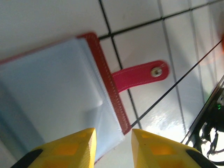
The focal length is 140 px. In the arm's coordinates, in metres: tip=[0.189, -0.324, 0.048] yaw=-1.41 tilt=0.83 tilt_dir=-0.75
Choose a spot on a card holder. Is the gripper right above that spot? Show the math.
Card holder: pixel (105, 77)
Where the gripper would land: (94, 127)
Gap right in the image ~ 0.012 m
Gap up in the image ~ 0.041 m
Image right, in the arm's axes = (cos(yaw), sin(yaw)) = (cos(-1.41), sin(-1.41)) = (0.160, -0.987)
Image up, in the arm's axes = (-sin(yaw), cos(yaw)) = (0.987, 0.160)
Move = gap right * image right + gap up * image up = 0.012 * (0.160, -0.987) + 0.041 * (0.987, 0.160) = (0.042, -0.005) m
Goal = tip + move = (0.189, -0.324) + (0.042, -0.005) = (0.231, -0.329) m
Length of the move = sqrt(0.042**2 + (-0.005)**2) = 0.042 m
Lined up (within 0.02 m)? 0.042 >= 0.02, so no
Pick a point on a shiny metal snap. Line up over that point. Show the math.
Shiny metal snap: pixel (156, 72)
Where the gripper would land: (94, 127)
Gap right in the image ~ 0.059 m
Gap up in the image ~ 0.046 m
Image right, in the arm's axes = (cos(yaw), sin(yaw)) = (cos(-1.41), sin(-1.41)) = (0.160, -0.987)
Image up, in the arm's axes = (-sin(yaw), cos(yaw)) = (0.987, 0.160)
Move = gap right * image right + gap up * image up = 0.059 * (0.160, -0.987) + 0.046 * (0.987, 0.160) = (0.055, -0.051) m
Goal = tip + move = (0.189, -0.324) + (0.055, -0.051) = (0.244, -0.375) m
Length of the move = sqrt(0.055**2 + (-0.051)**2) = 0.075 m
Lined up to begin with (within 0.02 m)? 0.075 >= 0.02, so no
